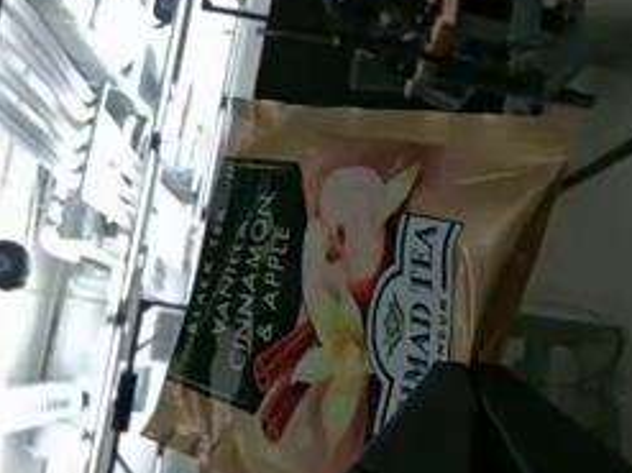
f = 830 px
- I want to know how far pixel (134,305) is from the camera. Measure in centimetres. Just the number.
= 464.7
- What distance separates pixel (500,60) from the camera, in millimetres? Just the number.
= 3469
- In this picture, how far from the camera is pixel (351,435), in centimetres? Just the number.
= 12.5
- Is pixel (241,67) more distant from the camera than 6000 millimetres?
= no
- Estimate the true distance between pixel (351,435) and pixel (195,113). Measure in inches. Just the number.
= 178.5
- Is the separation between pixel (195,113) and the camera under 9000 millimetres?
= yes
